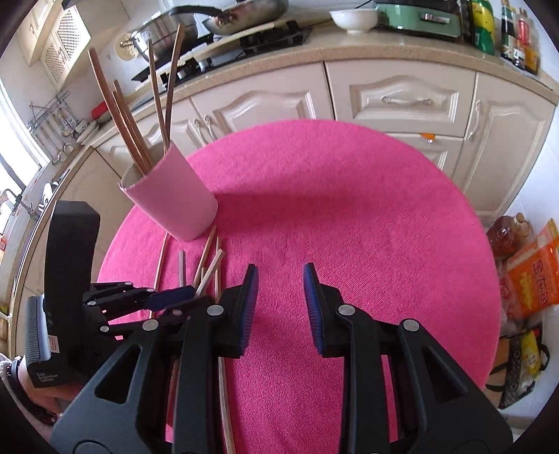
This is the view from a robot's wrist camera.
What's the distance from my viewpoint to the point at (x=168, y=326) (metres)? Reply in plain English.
Depth: 0.072m.

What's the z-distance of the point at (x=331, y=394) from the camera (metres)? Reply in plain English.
Around 0.120m.

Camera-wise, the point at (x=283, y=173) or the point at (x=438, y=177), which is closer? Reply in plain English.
The point at (x=438, y=177) is closer to the camera.

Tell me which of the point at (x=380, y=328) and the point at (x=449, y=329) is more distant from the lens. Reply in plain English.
Probably the point at (x=449, y=329).

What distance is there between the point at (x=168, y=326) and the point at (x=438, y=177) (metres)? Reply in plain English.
Roughly 0.280m.

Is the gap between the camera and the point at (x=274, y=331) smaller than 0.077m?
No.

